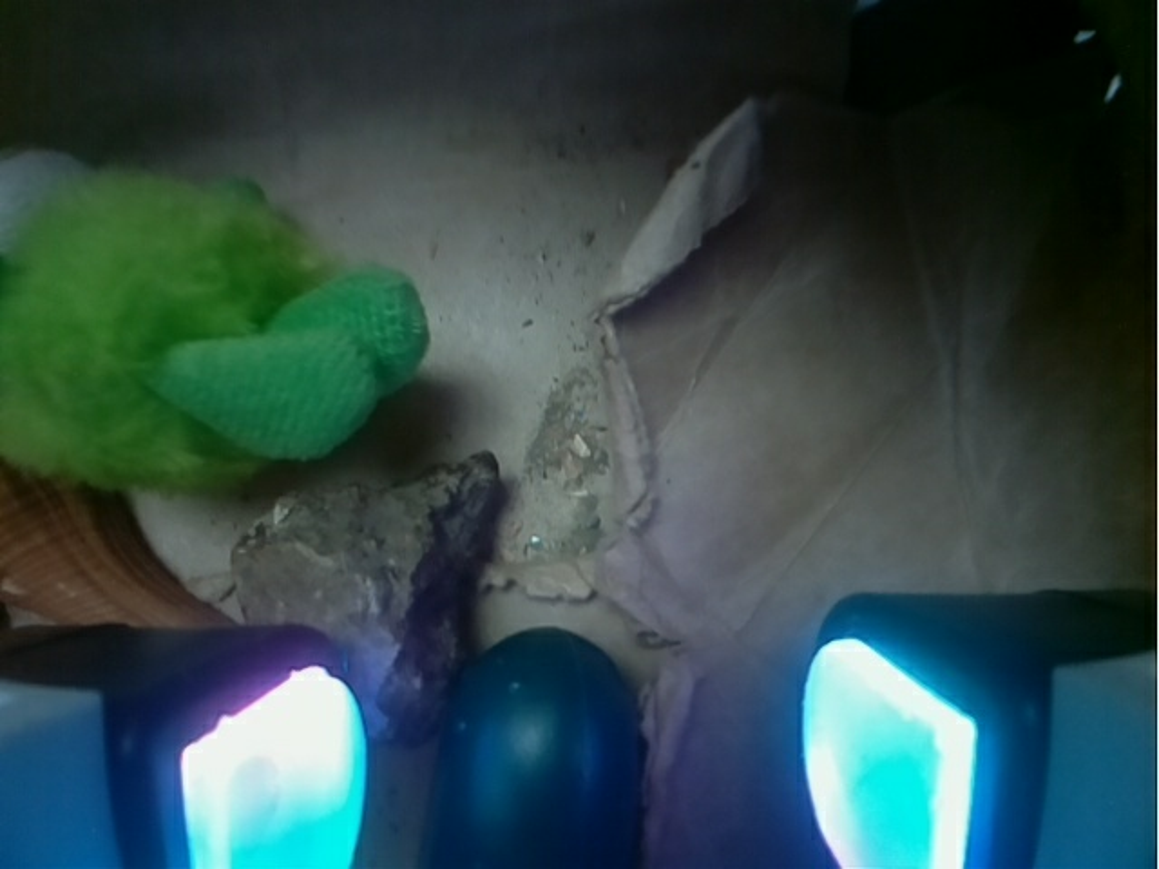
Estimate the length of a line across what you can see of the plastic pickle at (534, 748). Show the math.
True size ≈ 2.4 cm
Opposite edges: (439, 748), (640, 748)
Size in pixels = 640 - 439 = 201 px
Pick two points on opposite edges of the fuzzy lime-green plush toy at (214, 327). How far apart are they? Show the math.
True size ≈ 3.6 cm
Opposite edges: (214, 189), (214, 487)
Size in pixels = 487 - 189 = 298 px
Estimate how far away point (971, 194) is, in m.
0.08
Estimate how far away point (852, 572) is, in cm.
8.5
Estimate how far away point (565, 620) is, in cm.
8.6
